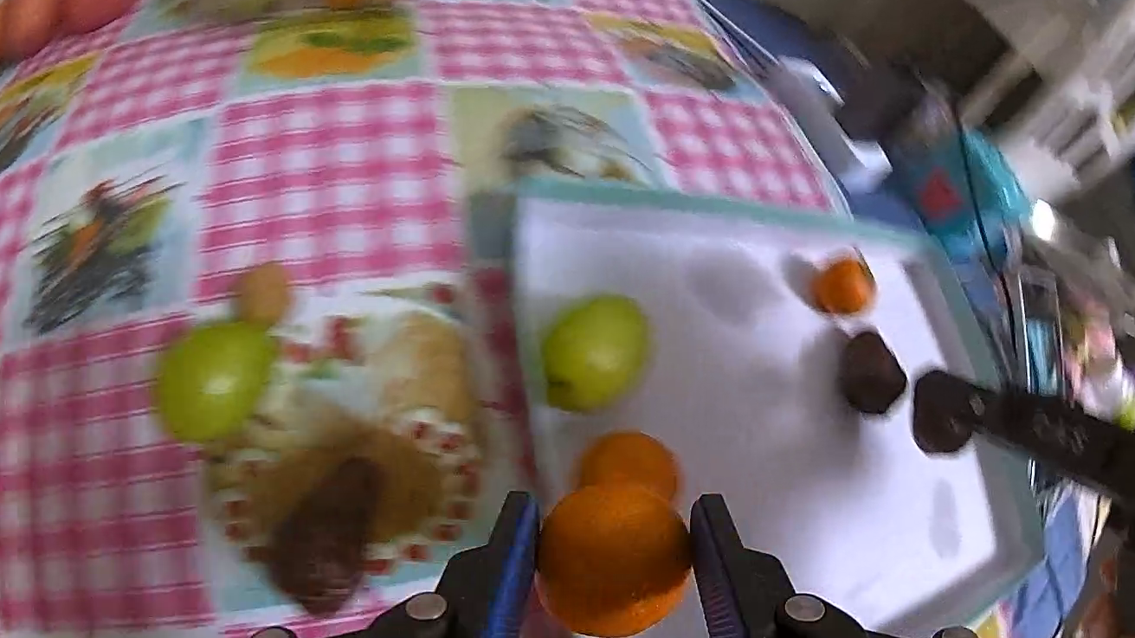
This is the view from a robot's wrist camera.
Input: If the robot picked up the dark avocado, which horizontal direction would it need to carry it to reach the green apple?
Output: left
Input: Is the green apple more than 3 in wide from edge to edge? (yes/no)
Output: no
